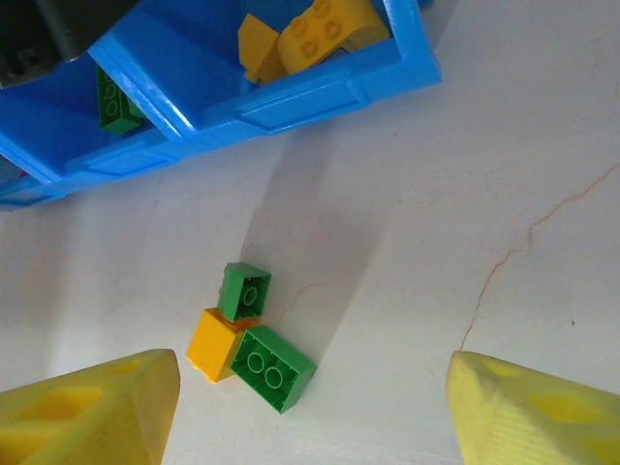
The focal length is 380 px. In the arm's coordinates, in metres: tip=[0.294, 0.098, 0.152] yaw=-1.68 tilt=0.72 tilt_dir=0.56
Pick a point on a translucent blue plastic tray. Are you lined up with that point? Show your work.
Translucent blue plastic tray: at (170, 53)
Spot straight below the gripper: (429, 309)
Error right in the picture ≈ -0.128 m
Error up in the picture ≈ 0.147 m
Picture right, in the arm's axes = (cos(yaw), sin(yaw)) = (cos(-1.68), sin(-1.68)) = (-0.109, -0.994)
Picture up, in the arm's axes = (-sin(yaw), cos(yaw)) = (0.994, -0.109)
Move = error right × picture right + error up × picture up = -0.128 × (-0.109, -0.994) + 0.147 × (0.994, -0.109) = (0.160, 0.111) m
New position = tip + move = (0.294, 0.098) + (0.160, 0.111) = (0.454, 0.209) m
Distance to move = √(0.160² + 0.111²) = 0.195 m
Lined up (within 0.02 m)? 0.195 ≥ 0.02, so no
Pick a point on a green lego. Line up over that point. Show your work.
Green lego: at (276, 370)
Spot straight below the gripper: (429, 309)
Error right in the picture ≈ -0.093 m
Error up in the picture ≈ -0.043 m
Picture right, in the arm's axes = (cos(yaw), sin(yaw)) = (cos(-1.68), sin(-1.68)) = (-0.109, -0.994)
Picture up, in the arm's axes = (-sin(yaw), cos(yaw)) = (0.994, -0.109)
Move = error right × picture right + error up × picture up = -0.093 × (-0.109, -0.994) + (-0.043) × (0.994, -0.109) = (-0.033, 0.097) m
New position = tip + move = (0.294, 0.098) + (-0.033, 0.097) = (0.261, 0.195) m
Distance to move = √((-0.033)² + 0.097²) = 0.102 m
Lined up to begin with (within 0.02 m)? 0.102 ≥ 0.02, so no
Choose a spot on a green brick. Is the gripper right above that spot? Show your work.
Green brick: at (121, 116)
Spot straight below the gripper: (429, 309)
Error right in the picture ≈ -0.240 m
Error up in the picture ≈ 0.147 m
Picture right, in the arm's axes = (cos(yaw), sin(yaw)) = (cos(-1.68), sin(-1.68)) = (-0.109, -0.994)
Picture up, in the arm's axes = (-sin(yaw), cos(yaw)) = (0.994, -0.109)
Move = error right × picture right + error up × picture up = -0.240 × (-0.109, -0.994) + 0.147 × (0.994, -0.109) = (0.172, 0.223) m
New position = tip + move = (0.294, 0.098) + (0.172, 0.223) = (0.466, 0.321) m
Distance to move = √(0.172² + 0.223²) = 0.282 m
Lined up (within 0.02 m)? 0.282 ≥ 0.02, so no
